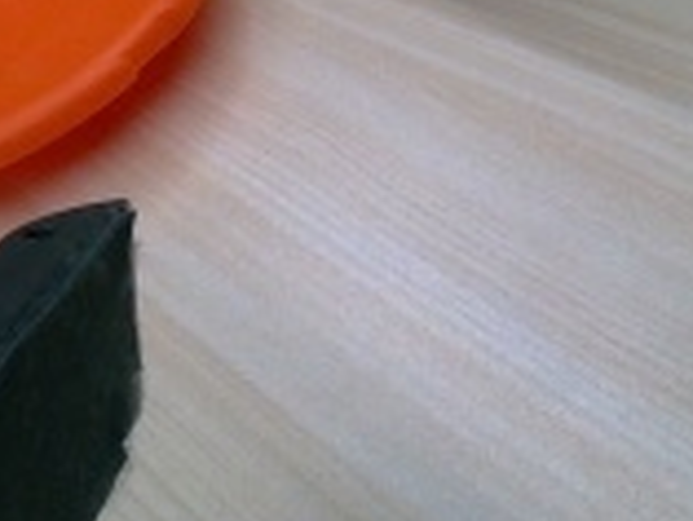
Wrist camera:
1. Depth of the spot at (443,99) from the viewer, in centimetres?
20.9 centimetres
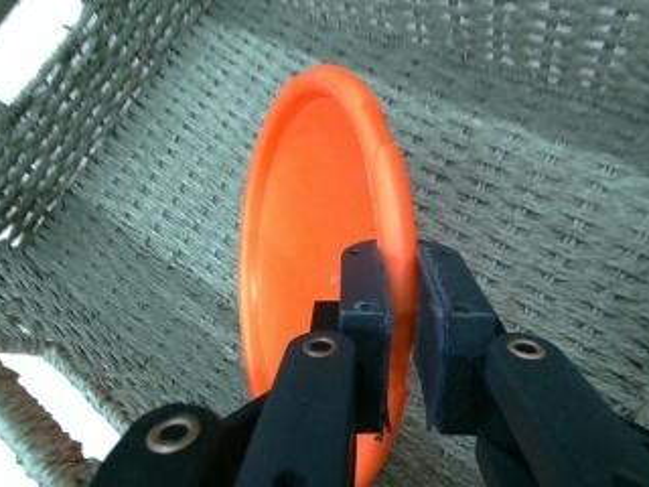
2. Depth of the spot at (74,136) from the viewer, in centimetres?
31.9 centimetres
